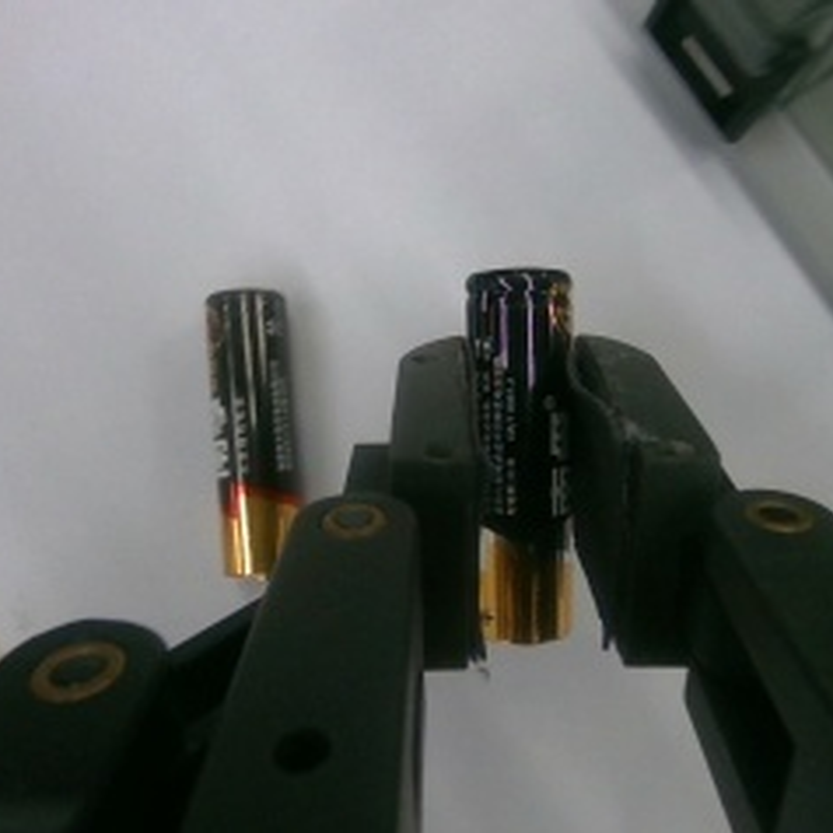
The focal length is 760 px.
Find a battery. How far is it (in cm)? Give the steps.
Pixel: (246, 323)
Edge pixels: (245, 288), (264, 574)
Span in the image = sqrt((264 - 245)^2 + (574 - 288)^2) = 287 px
True span ≈ 4.9 cm
Depth = focal length * true span / span in the image = 760 * 4.9 / 287 = 13.0 cm
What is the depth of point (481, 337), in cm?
10.0
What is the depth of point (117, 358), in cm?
14.4
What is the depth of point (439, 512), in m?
0.077
